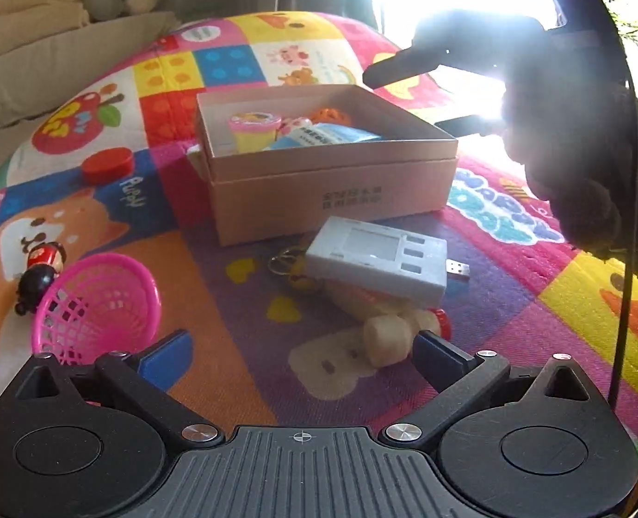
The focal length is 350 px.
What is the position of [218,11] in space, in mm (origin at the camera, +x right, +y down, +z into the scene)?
(-338, -855, 935)

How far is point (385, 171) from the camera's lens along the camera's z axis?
251 millimetres

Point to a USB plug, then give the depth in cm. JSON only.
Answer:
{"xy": [378, 260], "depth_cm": 18.7}

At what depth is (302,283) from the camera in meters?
0.219

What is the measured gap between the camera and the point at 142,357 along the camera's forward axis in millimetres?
96

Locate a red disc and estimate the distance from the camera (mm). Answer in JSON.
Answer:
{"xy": [108, 165], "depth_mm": 311}

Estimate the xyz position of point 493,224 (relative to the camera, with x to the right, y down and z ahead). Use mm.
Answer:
(163, -31, 294)

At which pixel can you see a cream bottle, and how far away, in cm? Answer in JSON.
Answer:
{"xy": [387, 340], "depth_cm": 16.8}

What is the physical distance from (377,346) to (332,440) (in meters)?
0.113

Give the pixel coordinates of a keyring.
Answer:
[286, 262]

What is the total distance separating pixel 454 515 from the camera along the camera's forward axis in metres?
0.039

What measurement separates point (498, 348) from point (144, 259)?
0.246m

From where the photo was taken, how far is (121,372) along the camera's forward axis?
8.0 centimetres

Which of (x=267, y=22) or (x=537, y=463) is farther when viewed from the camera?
(x=267, y=22)

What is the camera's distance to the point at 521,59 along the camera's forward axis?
14.2 centimetres

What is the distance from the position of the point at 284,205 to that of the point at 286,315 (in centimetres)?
8.1

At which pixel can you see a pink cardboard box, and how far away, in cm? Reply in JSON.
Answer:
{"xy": [332, 193], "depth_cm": 24.6}

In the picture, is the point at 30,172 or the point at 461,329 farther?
the point at 30,172

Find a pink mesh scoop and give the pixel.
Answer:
(99, 308)

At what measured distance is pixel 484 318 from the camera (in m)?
0.205

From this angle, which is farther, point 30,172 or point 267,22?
point 267,22

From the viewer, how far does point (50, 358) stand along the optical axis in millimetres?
77

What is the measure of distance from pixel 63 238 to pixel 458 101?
0.734 metres
